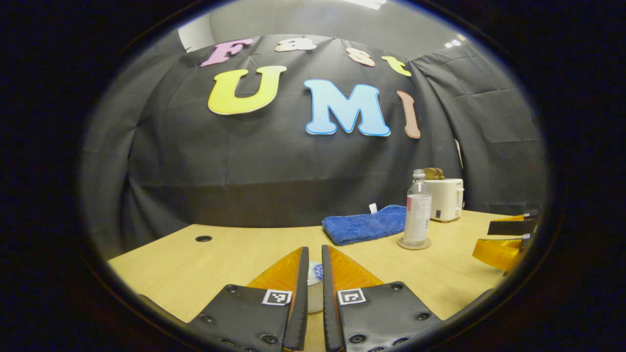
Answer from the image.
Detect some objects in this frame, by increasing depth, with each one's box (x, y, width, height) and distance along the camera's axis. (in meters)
clear glass bottle: [402, 169, 30, 78], 0.300 m
blue towel: [322, 205, 84, 40], 0.483 m
yellow letter U: [208, 66, 79, 49], 0.507 m
blue letter M: [304, 79, 86, 57], 0.600 m
brown letter I: [397, 90, 24, 49], 0.668 m

